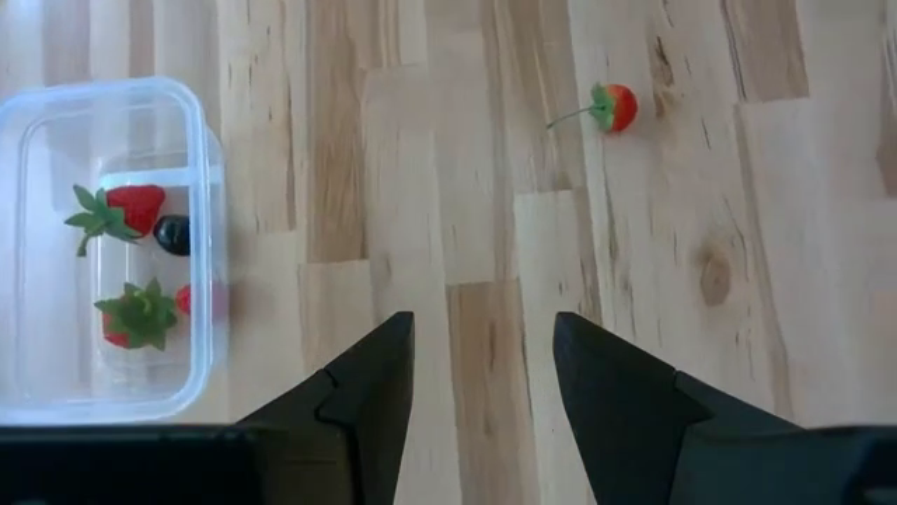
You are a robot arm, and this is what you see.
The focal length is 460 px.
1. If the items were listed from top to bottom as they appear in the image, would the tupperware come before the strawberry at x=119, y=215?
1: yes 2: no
1
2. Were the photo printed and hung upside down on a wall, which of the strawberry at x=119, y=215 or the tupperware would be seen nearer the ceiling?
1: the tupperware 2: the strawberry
2
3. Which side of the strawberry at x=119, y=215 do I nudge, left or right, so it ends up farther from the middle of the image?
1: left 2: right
2
